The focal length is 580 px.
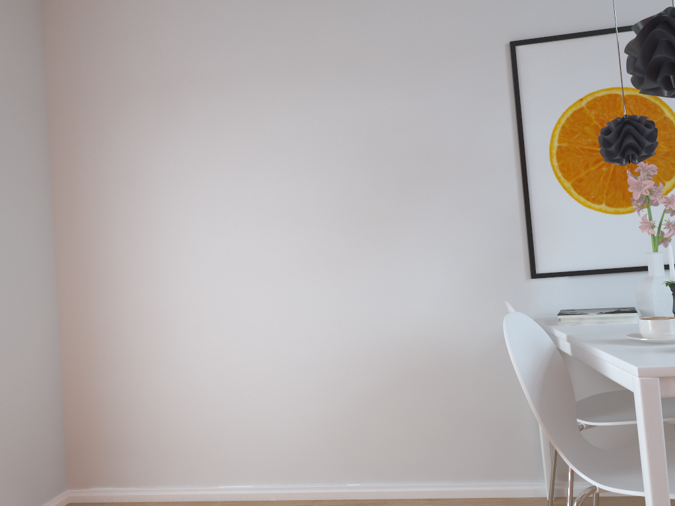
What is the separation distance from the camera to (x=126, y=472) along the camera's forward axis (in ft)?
9.28

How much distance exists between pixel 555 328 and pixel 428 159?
964 mm

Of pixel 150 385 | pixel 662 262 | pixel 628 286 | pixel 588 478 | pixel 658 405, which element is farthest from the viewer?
pixel 150 385

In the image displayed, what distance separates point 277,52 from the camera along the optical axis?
277cm

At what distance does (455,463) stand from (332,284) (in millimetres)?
960

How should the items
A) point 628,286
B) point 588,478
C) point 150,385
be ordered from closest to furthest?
1. point 588,478
2. point 628,286
3. point 150,385

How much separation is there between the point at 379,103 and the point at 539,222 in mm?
892

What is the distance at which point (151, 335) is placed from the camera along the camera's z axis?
2832 mm

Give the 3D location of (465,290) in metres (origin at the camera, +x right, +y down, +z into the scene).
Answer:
(0.65, 0.20, 2.60)

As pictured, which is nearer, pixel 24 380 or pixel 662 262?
pixel 662 262

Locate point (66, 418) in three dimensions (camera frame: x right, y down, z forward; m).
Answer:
(-1.25, 0.85, 2.89)

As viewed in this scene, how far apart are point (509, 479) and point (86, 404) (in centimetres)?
202

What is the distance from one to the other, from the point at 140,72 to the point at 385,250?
1495 millimetres

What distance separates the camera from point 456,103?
263 centimetres

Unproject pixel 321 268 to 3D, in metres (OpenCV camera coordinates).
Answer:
(0.01, 0.10, 2.71)

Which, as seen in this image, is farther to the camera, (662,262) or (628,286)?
(628,286)

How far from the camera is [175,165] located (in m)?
2.84

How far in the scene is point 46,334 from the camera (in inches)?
111

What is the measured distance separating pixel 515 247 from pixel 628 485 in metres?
1.27

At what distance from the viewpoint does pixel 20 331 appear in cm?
263

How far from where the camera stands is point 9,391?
253 cm

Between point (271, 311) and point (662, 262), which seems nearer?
point (662, 262)

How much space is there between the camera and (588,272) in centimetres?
250
